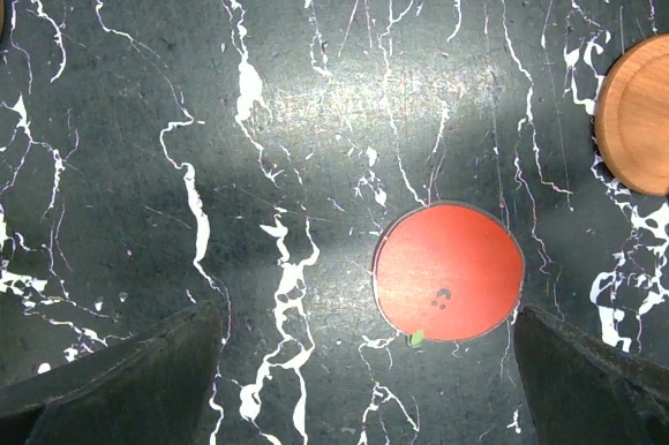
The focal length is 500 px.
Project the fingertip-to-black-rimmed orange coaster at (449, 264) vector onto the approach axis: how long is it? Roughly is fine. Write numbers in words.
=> nine centimetres
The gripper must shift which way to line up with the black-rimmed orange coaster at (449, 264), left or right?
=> right
